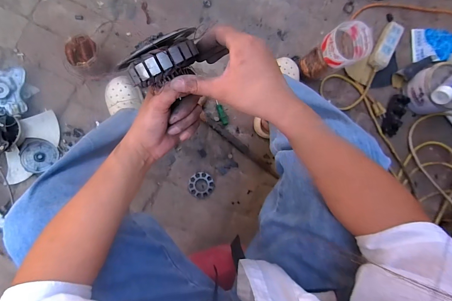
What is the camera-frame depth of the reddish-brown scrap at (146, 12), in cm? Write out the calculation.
Edge pixels: (143, 1), (148, 24)
Real size parallel to the image plane ~ 7.8 cm
Size in pixels = sqrt((148 - 143)**2 + (24 - 1)**2) = 24 px
Focal length ~ 260 px
Distance from the camera = focal length * real size / size in pixels = 260 * 7.8 / 24 = 84.5 cm
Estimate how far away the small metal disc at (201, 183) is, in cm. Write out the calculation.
Edge pixels: (201, 171), (201, 199)
Real size parallel to the image plane ~ 8.5 cm
Size in pixels = 199 - 171 = 28 px
Distance from the camera = focal length * real size / size in pixels = 260 * 8.5 / 28 = 78.9 cm
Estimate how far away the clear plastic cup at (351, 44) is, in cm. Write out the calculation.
Edge pixels: (320, 44), (373, 44)
Real size parallel to the image plane ~ 13.5 cm
Size in pixels = 373 - 320 = 53 px
Distance from the camera = focal length * real size / size in pixels = 260 * 13.5 / 53 = 66.2 cm
